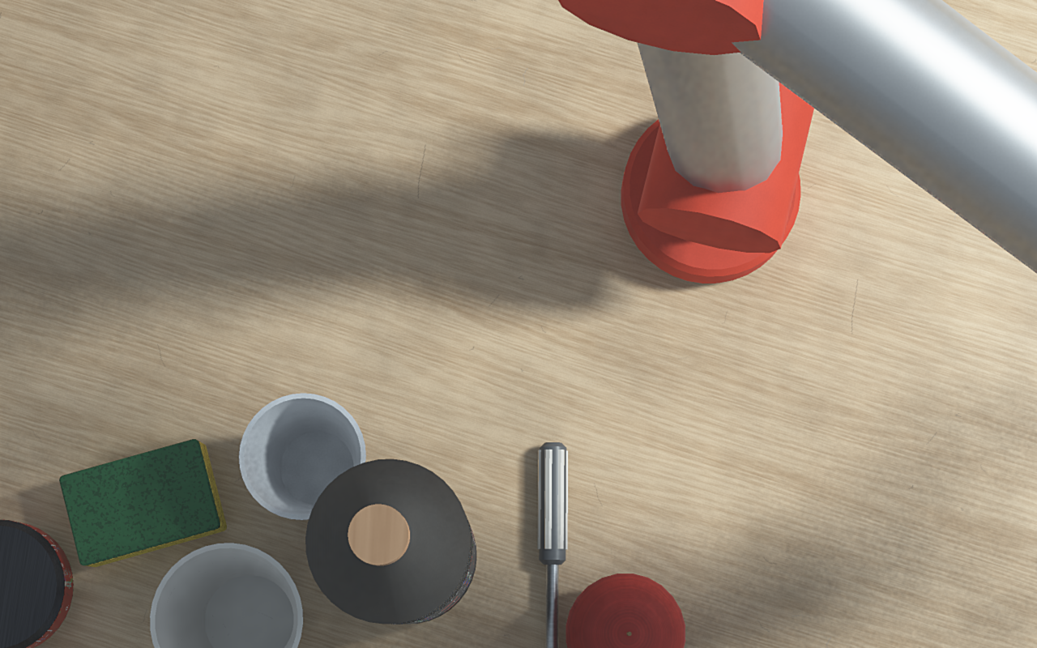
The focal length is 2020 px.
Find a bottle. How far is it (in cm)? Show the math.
Location: (390, 543)
Edge pixels: (305, 541), (475, 541)
Span in the image = 475 - 305 = 170 px
Physical span ≈ 9.0 cm
Depth = focal length × physical span / span in the image = 2020 × 9.0 / 170 = 106.9 cm
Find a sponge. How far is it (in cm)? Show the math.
Location: (142, 503)
Edge pixels: (69, 523), (214, 483)
Span in the image = √((214 - 69)² + (523 - 483)²) = 150 px
Physical span ≈ 9.4 cm
Depth = focal length × physical span / span in the image = 2020 × 9.4 / 150 = 126.6 cm
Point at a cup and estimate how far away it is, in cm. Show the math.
Location: (298, 452)
Edge pixels: (253, 495), (341, 406)
Span in the image = √((341 - 253)² + (495 - 406)²) = 125 px
Physical span ≈ 7.6 cm
Depth = focal length × physical span / span in the image = 2020 × 7.6 / 125 = 122.8 cm
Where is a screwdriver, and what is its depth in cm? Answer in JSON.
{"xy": [552, 527], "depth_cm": 129.6}
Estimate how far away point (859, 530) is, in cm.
131.5
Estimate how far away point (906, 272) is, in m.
1.34
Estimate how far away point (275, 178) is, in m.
1.35
